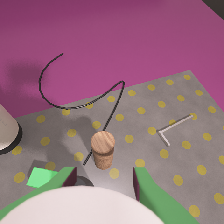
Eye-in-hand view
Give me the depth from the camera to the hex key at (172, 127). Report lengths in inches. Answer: 11.1 inches
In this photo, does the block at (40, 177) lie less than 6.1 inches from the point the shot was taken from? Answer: no
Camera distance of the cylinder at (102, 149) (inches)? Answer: 7.3 inches
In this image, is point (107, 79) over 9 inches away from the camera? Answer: yes
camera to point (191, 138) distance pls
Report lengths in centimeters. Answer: 27.9 centimeters
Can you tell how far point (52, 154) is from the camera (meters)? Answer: 0.259 meters
